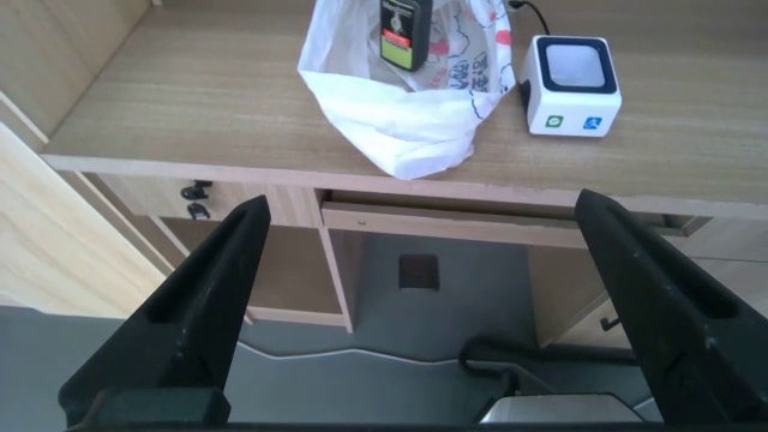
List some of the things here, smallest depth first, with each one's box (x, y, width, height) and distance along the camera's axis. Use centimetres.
white plastic bag: [298, 0, 217, 180]; 41.9 cm
black green bottle: [380, 0, 53, 72]; 50.1 cm

